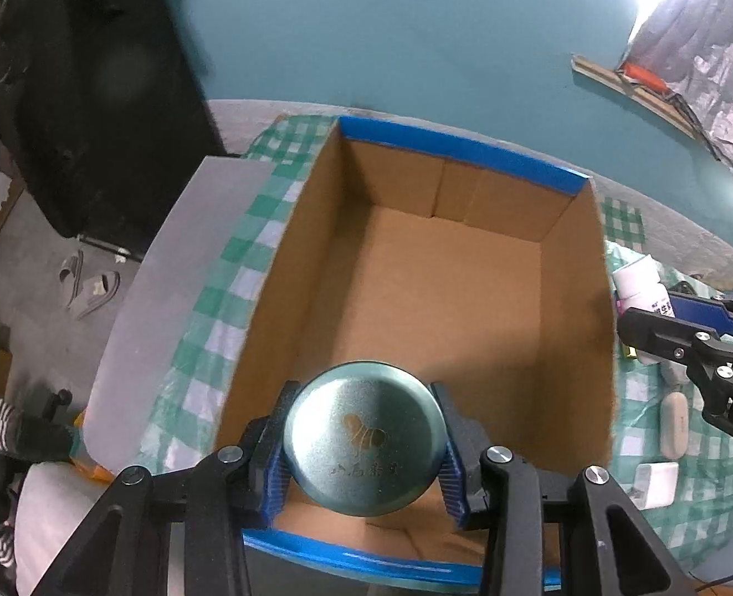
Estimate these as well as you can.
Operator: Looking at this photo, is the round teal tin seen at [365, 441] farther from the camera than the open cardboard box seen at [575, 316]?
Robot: no
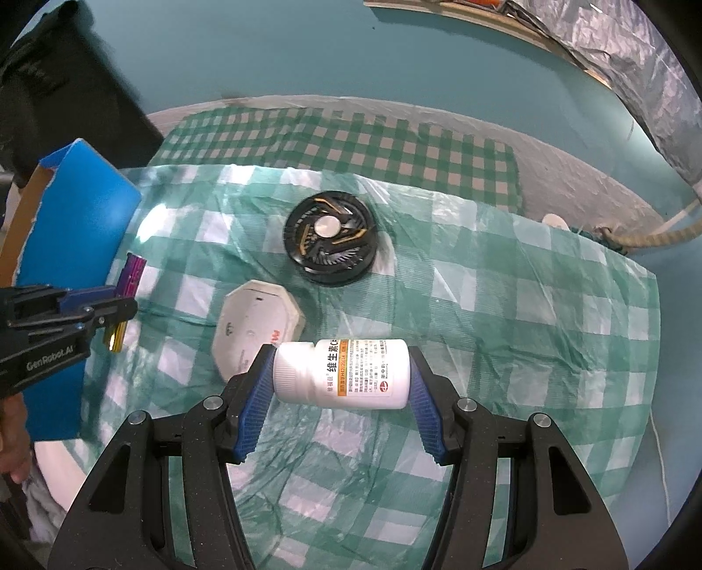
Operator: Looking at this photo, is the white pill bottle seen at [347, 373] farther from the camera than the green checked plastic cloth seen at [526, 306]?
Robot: no
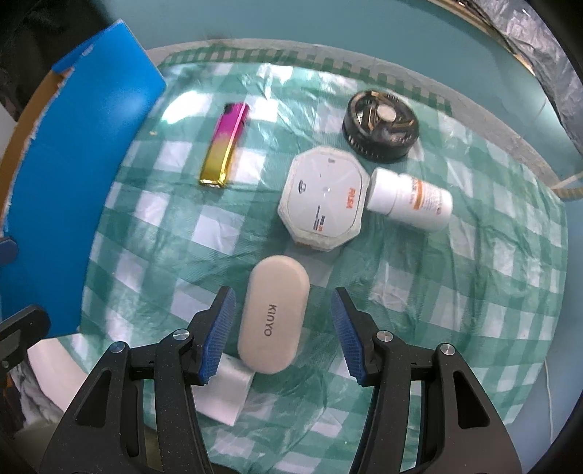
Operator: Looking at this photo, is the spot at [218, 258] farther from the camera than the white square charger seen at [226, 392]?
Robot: yes
